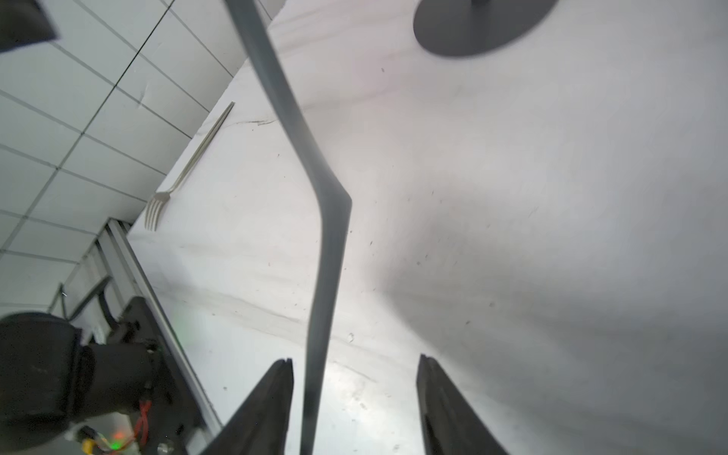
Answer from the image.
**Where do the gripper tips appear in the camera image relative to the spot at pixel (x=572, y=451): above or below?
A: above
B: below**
A

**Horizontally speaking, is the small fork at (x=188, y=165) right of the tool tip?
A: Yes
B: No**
B

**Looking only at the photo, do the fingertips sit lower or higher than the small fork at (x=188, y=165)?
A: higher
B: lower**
B

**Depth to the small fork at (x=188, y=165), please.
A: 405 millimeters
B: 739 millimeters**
A

